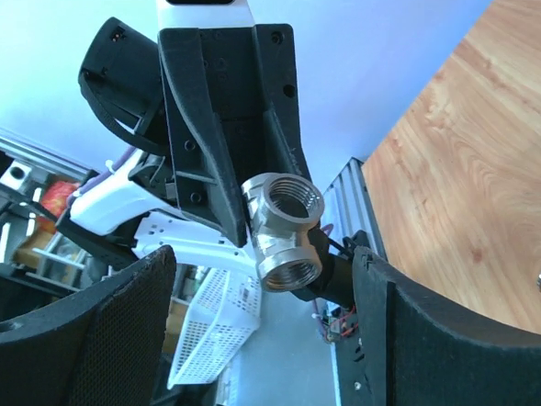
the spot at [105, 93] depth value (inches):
11.2
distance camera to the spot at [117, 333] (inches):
3.7
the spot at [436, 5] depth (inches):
23.8
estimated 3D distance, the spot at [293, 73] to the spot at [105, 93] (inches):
5.9
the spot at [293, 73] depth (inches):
8.5
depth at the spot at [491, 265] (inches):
14.8
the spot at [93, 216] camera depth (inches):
19.4
